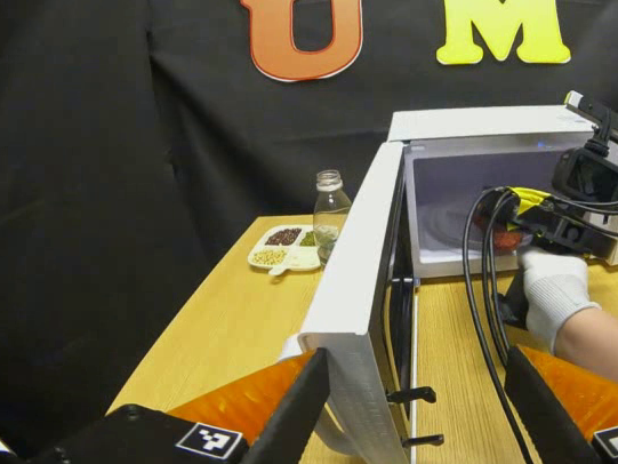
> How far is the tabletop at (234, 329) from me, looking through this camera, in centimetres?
50.0 centimetres
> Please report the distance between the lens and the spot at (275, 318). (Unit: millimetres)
511 millimetres
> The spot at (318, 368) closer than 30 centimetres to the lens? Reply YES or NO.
YES
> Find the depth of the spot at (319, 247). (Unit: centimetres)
45.2 centimetres
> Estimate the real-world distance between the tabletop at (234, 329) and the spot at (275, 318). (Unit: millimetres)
63 millimetres
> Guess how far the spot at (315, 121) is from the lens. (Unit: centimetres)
80.6 centimetres
